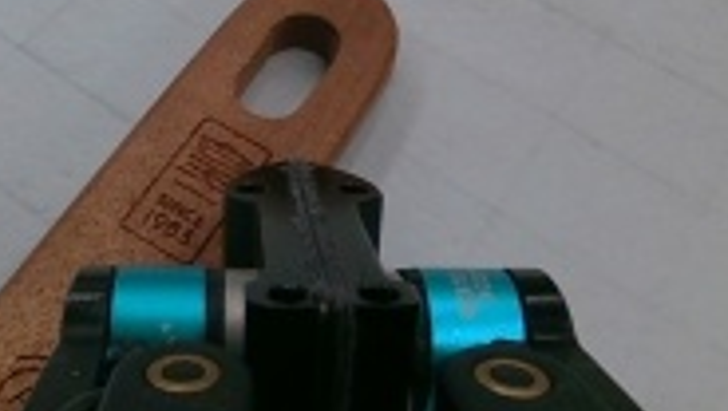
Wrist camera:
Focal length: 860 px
Q: How much more distant than point (211, 211) is point (9, 13)?
[1] 0.022 m
[2] 0.034 m
A: 1
Q: Point (227, 322) or point (627, 148), farther from camera?
[1] point (227, 322)
[2] point (627, 148)
A: 2
Q: How far off is point (571, 120) from whoever took this picture?
[1] 0.028 m
[2] 0.133 m
[3] 0.290 m
[4] 0.061 m
A: 2
Q: Let me know the depth of point (468, 187).
[1] 0.195 m
[2] 0.124 m
[3] 0.078 m
[4] 0.307 m
A: 2
